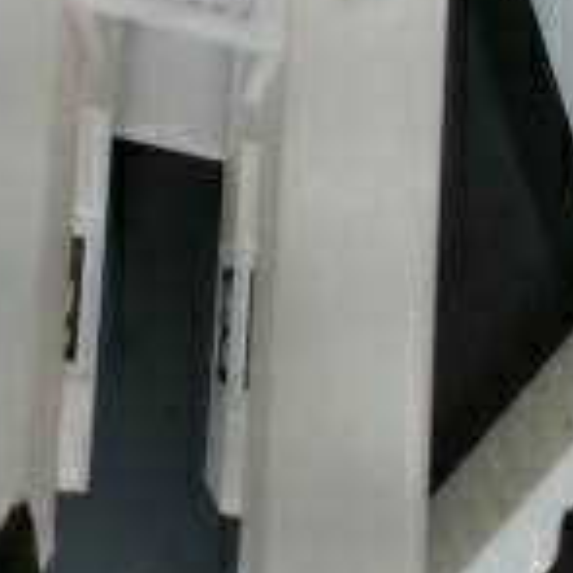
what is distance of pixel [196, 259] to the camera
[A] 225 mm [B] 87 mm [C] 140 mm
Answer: A
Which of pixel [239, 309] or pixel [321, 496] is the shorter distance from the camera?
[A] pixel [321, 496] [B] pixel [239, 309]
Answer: A
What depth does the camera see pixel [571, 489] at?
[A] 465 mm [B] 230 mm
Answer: B
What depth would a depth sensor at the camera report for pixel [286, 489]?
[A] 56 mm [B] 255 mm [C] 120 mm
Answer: C
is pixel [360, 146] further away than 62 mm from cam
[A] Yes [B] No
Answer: A
